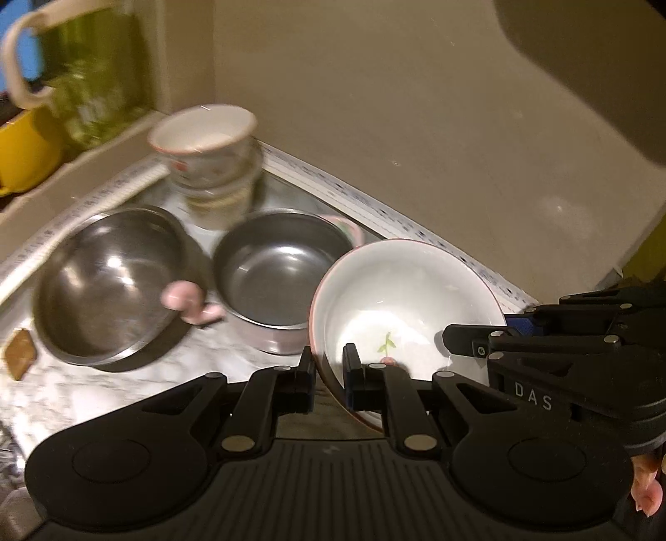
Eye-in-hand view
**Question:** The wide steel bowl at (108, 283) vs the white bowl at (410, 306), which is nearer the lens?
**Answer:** white bowl

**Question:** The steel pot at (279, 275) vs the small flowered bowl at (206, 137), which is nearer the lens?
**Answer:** steel pot

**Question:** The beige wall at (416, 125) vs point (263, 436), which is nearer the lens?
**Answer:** point (263, 436)

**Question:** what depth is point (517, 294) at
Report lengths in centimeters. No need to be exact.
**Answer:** 26

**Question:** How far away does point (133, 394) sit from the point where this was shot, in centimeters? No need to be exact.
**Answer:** 23

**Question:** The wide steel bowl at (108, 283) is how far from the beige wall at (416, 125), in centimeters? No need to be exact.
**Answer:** 35

